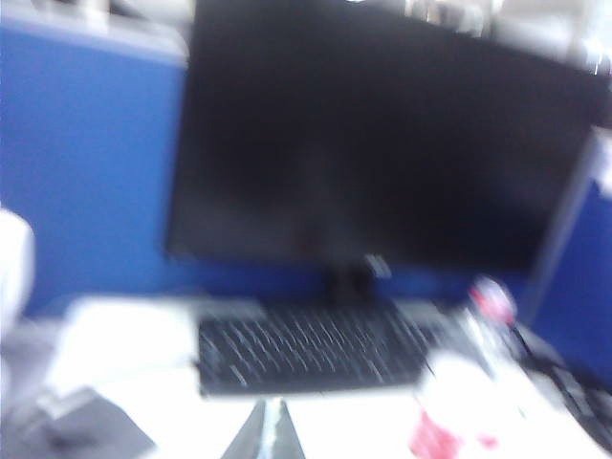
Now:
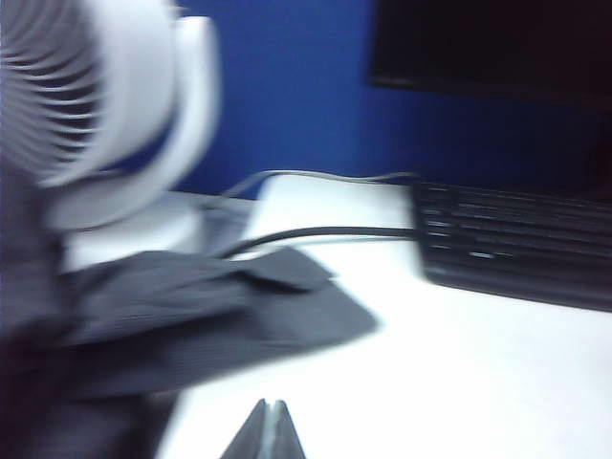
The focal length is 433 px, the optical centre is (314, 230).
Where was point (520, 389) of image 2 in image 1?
out of view
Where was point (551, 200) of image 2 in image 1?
[290, 318]
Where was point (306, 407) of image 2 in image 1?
out of view
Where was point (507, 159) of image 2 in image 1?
[268, 278]
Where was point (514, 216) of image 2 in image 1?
[264, 337]
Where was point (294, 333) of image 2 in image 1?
out of view
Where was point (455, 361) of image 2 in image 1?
out of view
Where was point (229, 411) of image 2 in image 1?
out of view
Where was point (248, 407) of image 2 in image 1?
out of view
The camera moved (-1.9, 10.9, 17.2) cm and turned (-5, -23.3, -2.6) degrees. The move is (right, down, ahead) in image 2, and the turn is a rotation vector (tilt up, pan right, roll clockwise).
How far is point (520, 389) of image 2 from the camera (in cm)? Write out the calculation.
In image 1: out of view, so can't triangulate
Depth by eye ≈ 25.3 cm
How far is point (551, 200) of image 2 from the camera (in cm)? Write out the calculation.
In image 1: (290, 318)
Lens distortion: small
With the camera's turn undone = (290, 318) rotated by (5, 23.3, 2.6) degrees = (468, 286)
Parallax in y = 286 − 200 = 86 px
Pixels from centre = 286 − 230 = 56 px
Depth = (focal length × move down − pixels from centre × move ahead) / parallax = (433 × 10.9 − 56 × 17.2) / 86 = (4719.7 − 963.2) / 86 = 3756.5 / 86 = 43.7 cm
